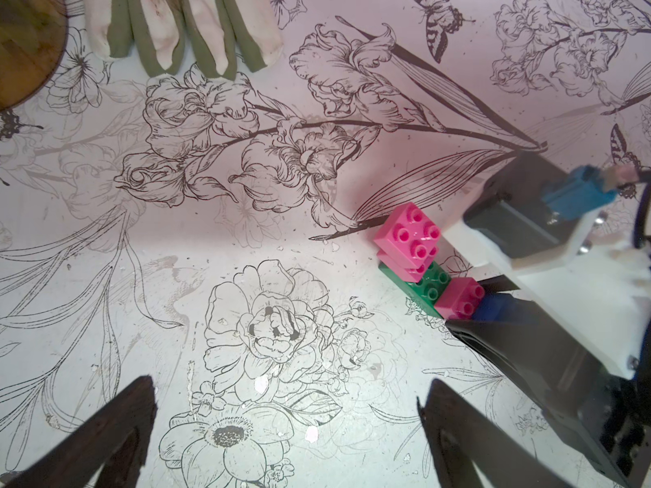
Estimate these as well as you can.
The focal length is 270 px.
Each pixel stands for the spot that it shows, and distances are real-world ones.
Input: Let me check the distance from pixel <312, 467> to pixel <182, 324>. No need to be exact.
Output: The vector from pixel <312, 467> to pixel <182, 324> has a length of 15 centimetres.
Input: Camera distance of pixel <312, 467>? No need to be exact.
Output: From where the picture was taken, pixel <312, 467> is about 22 centimetres away.
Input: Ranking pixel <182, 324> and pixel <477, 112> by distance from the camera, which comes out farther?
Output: Of pixel <182, 324> and pixel <477, 112>, the more distant from the viewpoint is pixel <477, 112>.
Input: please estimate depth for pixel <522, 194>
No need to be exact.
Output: In camera coordinates, pixel <522, 194> has a depth of 12 centimetres.
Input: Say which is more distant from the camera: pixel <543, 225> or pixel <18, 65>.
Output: As for pixel <543, 225> and pixel <18, 65>, the farther away is pixel <18, 65>.
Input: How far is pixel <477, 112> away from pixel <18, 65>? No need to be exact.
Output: Pixel <477, 112> and pixel <18, 65> sit about 38 centimetres from each other.
